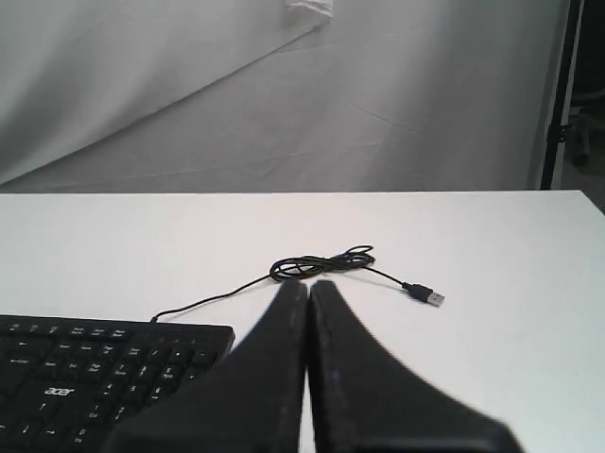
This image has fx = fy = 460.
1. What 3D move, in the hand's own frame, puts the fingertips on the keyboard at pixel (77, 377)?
left 16.8 cm, down 17.0 cm, forward 18.8 cm
